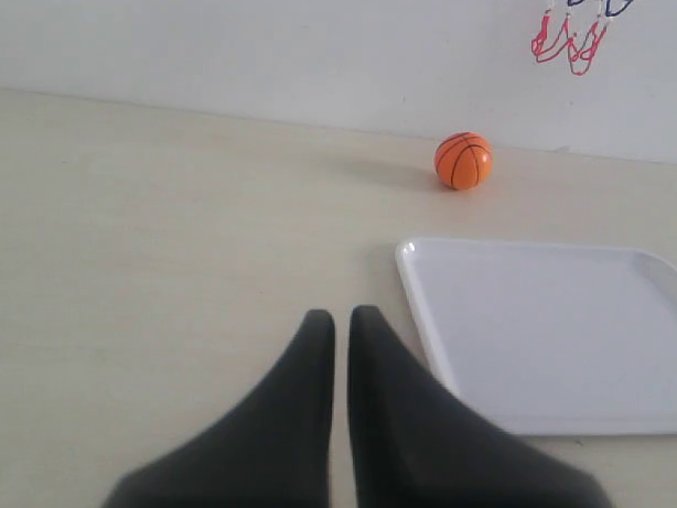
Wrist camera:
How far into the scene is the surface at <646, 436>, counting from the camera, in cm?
Maybe 35.5 centimeters.
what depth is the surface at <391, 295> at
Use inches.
Close to 16.9 inches.
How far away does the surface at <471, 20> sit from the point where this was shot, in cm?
Estimated at 61.1 centimeters.
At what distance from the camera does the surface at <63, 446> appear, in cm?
Looks like 29.9 centimeters.
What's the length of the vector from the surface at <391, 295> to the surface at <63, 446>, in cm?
roughly 24.0 centimeters
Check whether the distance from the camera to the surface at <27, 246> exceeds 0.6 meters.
No
